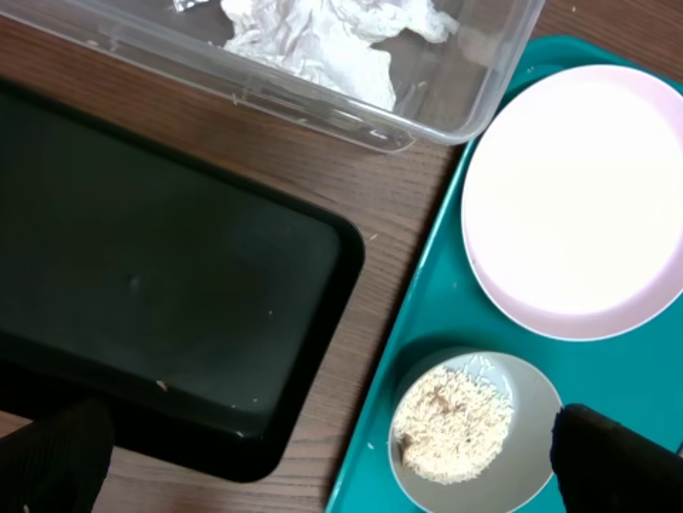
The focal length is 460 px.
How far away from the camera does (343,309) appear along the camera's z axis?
1.022 feet

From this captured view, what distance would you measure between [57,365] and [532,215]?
1.137ft

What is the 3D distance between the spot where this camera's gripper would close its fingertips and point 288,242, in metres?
0.229

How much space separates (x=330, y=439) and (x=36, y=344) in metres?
0.217

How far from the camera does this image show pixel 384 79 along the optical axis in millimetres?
277

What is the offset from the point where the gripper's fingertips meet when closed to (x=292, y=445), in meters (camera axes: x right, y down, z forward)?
(-0.034, 0.106, 0.247)

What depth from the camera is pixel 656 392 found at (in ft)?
1.202

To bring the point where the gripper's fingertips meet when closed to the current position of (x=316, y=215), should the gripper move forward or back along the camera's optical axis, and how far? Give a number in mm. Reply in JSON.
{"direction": "forward", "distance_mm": 221}

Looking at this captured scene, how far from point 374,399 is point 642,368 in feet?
0.700

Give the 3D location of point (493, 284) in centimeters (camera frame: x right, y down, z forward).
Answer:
(10.7, 2.0, 32.8)

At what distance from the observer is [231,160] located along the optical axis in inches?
12.06

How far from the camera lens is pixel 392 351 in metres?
0.332

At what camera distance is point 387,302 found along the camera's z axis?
33.4 cm

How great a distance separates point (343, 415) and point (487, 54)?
0.840 ft

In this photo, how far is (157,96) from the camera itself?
295mm

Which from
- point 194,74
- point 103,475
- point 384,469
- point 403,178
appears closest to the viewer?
point 103,475

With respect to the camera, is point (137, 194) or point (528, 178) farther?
point (528, 178)

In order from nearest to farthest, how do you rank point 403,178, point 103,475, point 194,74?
1. point 103,475
2. point 194,74
3. point 403,178

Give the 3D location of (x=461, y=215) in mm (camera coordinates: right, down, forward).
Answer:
(79, -26, 305)

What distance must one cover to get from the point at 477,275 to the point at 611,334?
11.3 centimetres

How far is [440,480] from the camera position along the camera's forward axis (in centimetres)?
33.6

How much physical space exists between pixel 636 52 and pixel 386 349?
276 mm

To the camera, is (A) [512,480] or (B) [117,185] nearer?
(B) [117,185]

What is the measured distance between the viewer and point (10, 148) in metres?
0.287

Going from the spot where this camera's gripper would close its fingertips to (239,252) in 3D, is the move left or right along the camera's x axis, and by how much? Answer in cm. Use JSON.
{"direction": "left", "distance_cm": 6.7}

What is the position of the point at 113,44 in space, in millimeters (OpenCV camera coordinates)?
(-142, -131, 284)
